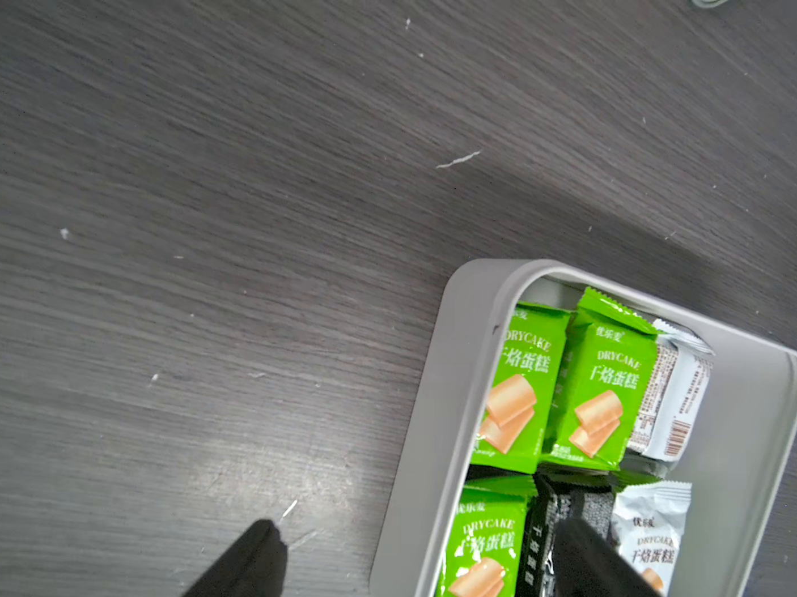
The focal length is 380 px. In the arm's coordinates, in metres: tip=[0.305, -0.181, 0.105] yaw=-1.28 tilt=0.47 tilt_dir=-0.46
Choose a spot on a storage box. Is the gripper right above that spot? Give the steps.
Storage box: pixel (754, 402)
Spot straight below the gripper: (342, 418)
Offset right in the image ≈ 0.221 m
Offset up in the image ≈ -0.002 m
Image right, in the arm's axes = (cos(yaw), sin(yaw)) = (cos(-1.28), sin(-1.28)) = (0.287, -0.958)
Image up, in the arm's axes = (-sin(yaw), cos(yaw)) = (0.958, 0.287)
Move = offset right × image right + offset up × image up = 0.221 × (0.287, -0.958) + (-0.002) × (0.958, 0.287) = (0.062, -0.212) m
Target = tip + move = (0.305, -0.181) + (0.062, -0.212) = (0.367, -0.393) m
Distance to move = √(0.062² + (-0.212)²) = 0.221 m
Lined up (within 0.02 m)? 0.221 ≥ 0.02, so no
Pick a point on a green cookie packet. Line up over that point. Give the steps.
Green cookie packet: pixel (611, 352)
Spot straight below the gripper: (342, 418)
Offset right in the image ≈ 0.122 m
Offset up in the image ≈ 0.029 m
Image right, in the arm's axes = (cos(yaw), sin(yaw)) = (cos(-1.28), sin(-1.28)) = (0.287, -0.958)
Image up, in the arm's axes = (-sin(yaw), cos(yaw)) = (0.958, 0.287)
Move = offset right × image right + offset up × image up = 0.122 × (0.287, -0.958) + 0.029 × (0.958, 0.287) = (0.063, -0.109) m
Target = tip + move = (0.305, -0.181) + (0.063, -0.109) = (0.368, -0.290) m
Distance to move = √(0.063² + (-0.109)²) = 0.126 m
Lined up before the move (within 0.02 m)? 0.126 ≥ 0.02, so no
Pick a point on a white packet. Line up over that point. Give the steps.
White packet: pixel (648, 506)
Spot straight below the gripper: (342, 418)
Offset right in the image ≈ 0.160 m
Offset up in the image ≈ -0.054 m
Image right, in the arm's axes = (cos(yaw), sin(yaw)) = (cos(-1.28), sin(-1.28)) = (0.287, -0.958)
Image up, in the arm's axes = (-sin(yaw), cos(yaw)) = (0.958, 0.287)
Move = offset right × image right + offset up × image up = 0.160 × (0.287, -0.958) + (-0.054) × (0.958, 0.287) = (-0.006, -0.169) m
Target = tip + move = (0.305, -0.181) + (-0.006, -0.169) = (0.299, -0.350) m
Distance to move = √((-0.006)² + (-0.169)²) = 0.169 m
Lined up before the move (within 0.02 m)? 0.169 ≥ 0.02, so no
